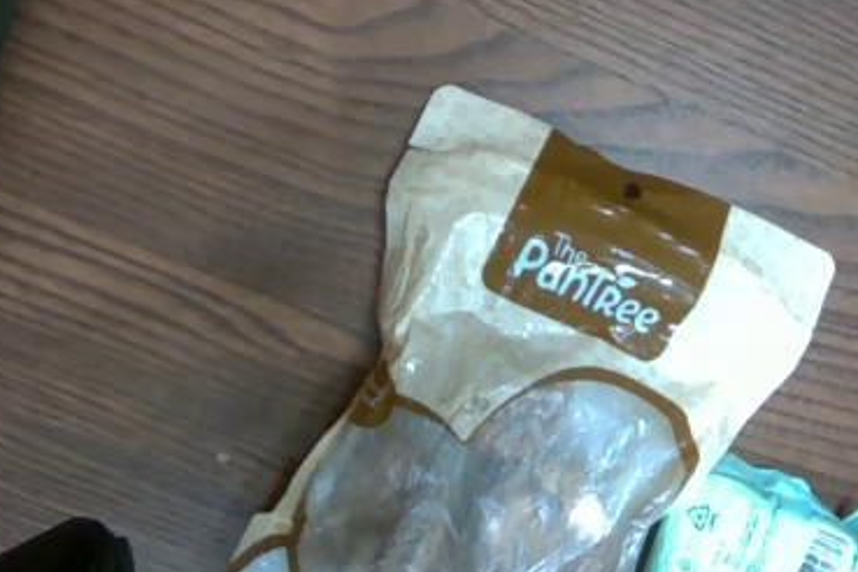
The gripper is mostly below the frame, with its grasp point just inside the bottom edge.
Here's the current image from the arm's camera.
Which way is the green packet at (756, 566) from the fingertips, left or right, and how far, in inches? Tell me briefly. About 3.8 inches to the right, I think.
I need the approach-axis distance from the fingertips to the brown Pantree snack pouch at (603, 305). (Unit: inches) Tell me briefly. Looks like 6.1 inches.
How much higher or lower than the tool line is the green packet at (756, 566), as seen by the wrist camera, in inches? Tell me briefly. Looks like 5.2 inches down.
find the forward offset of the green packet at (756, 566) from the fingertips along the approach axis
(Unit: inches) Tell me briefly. 5.1 inches.
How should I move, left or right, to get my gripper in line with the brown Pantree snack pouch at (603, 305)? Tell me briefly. Right, as far as I can tell.
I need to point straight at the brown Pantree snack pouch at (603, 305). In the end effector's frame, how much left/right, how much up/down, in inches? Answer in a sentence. It's 1.5 inches to the right and 1.6 inches down.
